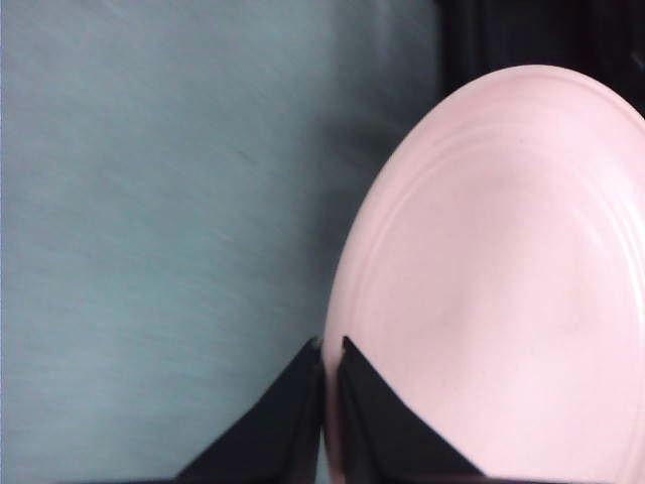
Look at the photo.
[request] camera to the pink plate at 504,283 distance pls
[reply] 173 millimeters.
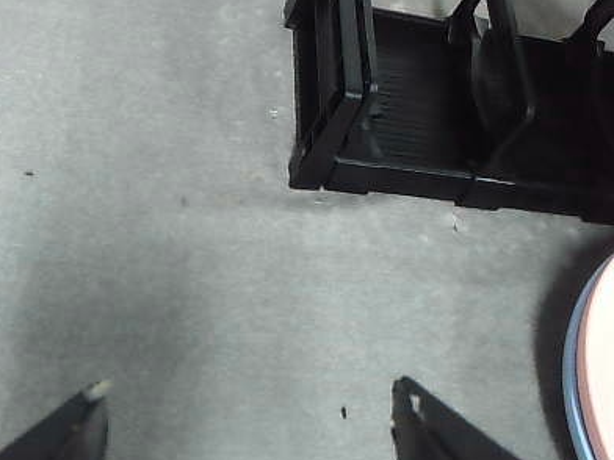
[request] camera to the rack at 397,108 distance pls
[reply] 404 millimeters.
